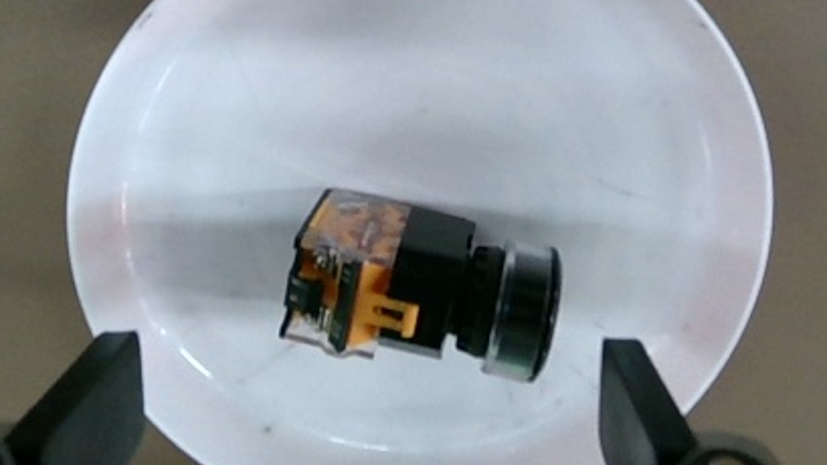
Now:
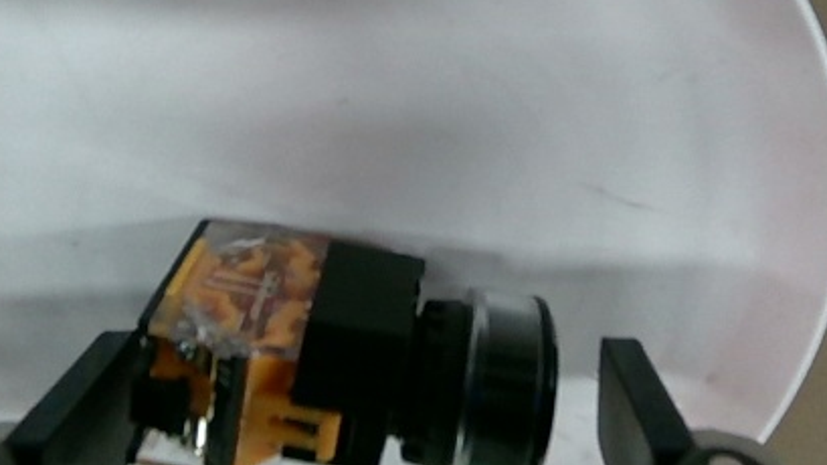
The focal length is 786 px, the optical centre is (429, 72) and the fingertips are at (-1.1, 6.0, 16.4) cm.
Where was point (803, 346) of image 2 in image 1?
[744, 298]
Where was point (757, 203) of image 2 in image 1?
[710, 196]
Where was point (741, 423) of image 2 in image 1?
[703, 358]
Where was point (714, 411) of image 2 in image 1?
[687, 352]
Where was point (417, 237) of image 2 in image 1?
[471, 208]
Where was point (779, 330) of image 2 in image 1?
[729, 289]
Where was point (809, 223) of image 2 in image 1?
[746, 212]
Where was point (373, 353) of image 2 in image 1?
[440, 268]
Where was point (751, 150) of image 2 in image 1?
[704, 157]
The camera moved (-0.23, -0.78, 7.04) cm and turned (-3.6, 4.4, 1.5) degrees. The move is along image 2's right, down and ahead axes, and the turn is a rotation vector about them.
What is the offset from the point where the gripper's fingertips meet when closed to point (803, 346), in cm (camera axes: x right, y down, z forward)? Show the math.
Same point in image 1: (744, 298)
Lens distortion: small
Without the rotation = (744, 298) rotated by (3.6, -4.4, -1.5) degrees = (677, 233)
Disparity in x = 677 - 803 = -126 px
Pixels from centre = 677 - 429 = 248 px
Depth = (focal length * move right - pixels from centre * move ahead) / disparity = (786 * (-0.23) - 248 * 7.04) / (-126) = (-180.78 - 1745.92) / (-126) = -1926.7 / (-126) = 15.3 cm
Right of the camera = (x - centre x) * depth / focal length = (803 - 429) * 15.3 / 786 = 7.3 cm
Down from the camera = (y - centre y) * depth / focal length = (346 - 72) * 15.3 / 786 = 5.3 cm
From the fingertips = (right, down, depth) - fingertips = (7.3, 5.3, 15.3) - (-1.1, 6.0, 16.4) = (8.4, -0.7, -1.1) cm
Between the fingers? no
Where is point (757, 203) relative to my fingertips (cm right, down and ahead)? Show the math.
Same point in image 1: (710, 196)
Lens distortion: small
Without the rotation = (710, 196) rotated by (3.6, -4.4, -1.5) degrees = (644, 137)
Disparity in x = 644 - 757 = -113 px
Pixels from centre = 644 - 429 = 215 px
Depth = (focal length * move right - pixels from centre * move ahead) / disparity = (786 * (-0.23) - 215 * 7.04) / (-113) = (-180.78 - 1513.6) / (-113) = -1694.38 / (-113) = 15.0 cm
Right of the camera = (x - centre x) * depth / focal length = (757 - 429) * 15.0 / 786 = 6.3 cm
Down from the camera = (y - centre y) * depth / focal length = (203 - 72) * 15.0 / 786 = 2.5 cm
From the fingertips = (right, down, depth) - fingertips = (6.3, 2.5, 15.0) - (-1.1, 6.0, 16.4) = (7.4, -3.5, -1.4) cm
Between the fingers? no
